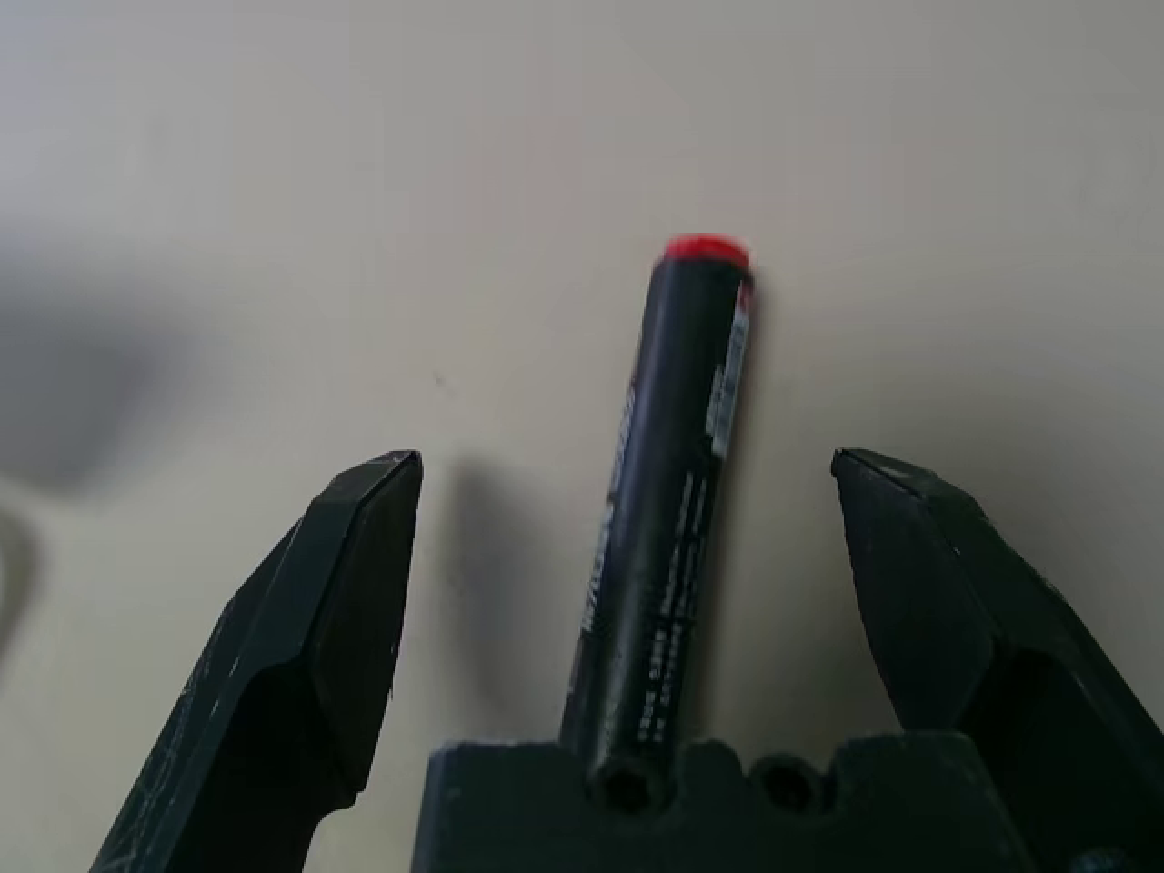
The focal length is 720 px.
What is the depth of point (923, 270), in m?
0.122
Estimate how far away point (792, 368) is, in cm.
12.2
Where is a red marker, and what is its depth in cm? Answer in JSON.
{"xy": [666, 493], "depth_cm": 11.3}
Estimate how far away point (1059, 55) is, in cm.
13.0
